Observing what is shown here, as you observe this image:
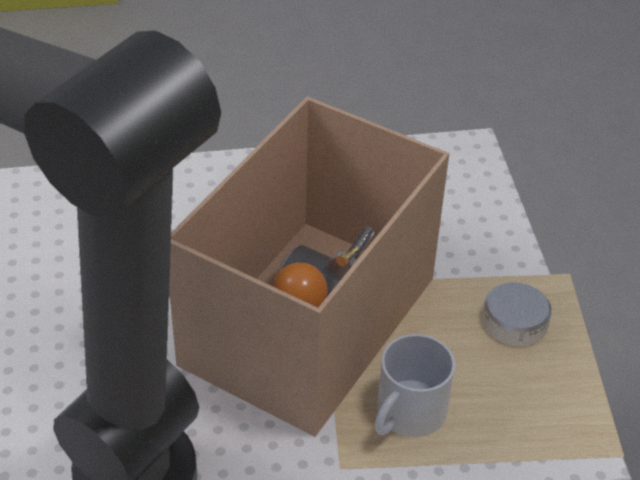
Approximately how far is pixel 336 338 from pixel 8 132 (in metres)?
1.695

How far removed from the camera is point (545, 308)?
4.918 ft

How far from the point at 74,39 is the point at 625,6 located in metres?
1.471

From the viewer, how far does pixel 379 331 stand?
57.33 inches

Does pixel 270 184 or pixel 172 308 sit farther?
pixel 270 184

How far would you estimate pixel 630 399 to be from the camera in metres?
2.286

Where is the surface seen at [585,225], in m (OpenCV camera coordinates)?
(0.584, -0.032, 2.622)

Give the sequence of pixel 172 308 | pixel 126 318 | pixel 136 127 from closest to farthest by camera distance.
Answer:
pixel 136 127 < pixel 126 318 < pixel 172 308

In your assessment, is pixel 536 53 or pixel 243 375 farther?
pixel 536 53

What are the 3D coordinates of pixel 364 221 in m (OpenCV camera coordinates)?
(0.059, -0.024, 1.573)

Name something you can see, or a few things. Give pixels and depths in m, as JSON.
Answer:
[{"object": "can", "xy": [516, 314], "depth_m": 1.491}, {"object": "ball", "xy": [302, 283], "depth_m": 1.414}]

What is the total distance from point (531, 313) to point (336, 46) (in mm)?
1696

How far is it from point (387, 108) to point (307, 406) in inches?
63.90

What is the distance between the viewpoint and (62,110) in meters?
0.878

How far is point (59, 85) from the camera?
945 mm

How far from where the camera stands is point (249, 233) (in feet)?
4.889

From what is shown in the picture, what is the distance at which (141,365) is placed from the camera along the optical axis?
3.710ft

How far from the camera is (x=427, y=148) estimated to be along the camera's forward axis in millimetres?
1431
